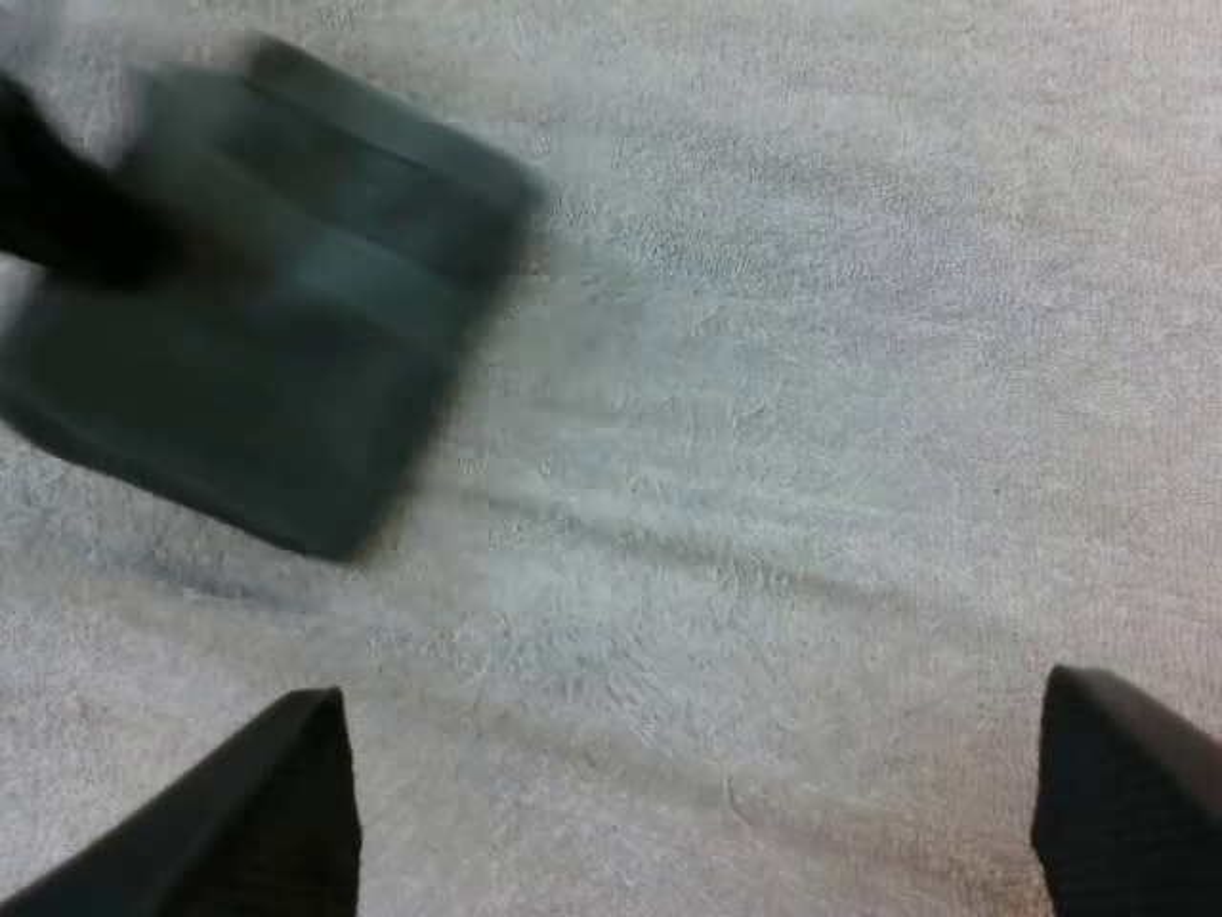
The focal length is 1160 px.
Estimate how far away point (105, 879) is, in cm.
7.4
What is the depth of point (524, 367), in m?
0.42
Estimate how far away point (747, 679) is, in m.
0.37
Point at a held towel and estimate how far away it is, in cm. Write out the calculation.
Location: (268, 373)
Edge pixels: (159, 494), (371, 86)
Apparent size = √((371 - 159)² + (494 - 86)²) = 460 px
Actual size ≈ 18.2 cm
Distance = focal length × actual size / apparent size = 1160 × 18.2 / 460 = 45.9 cm
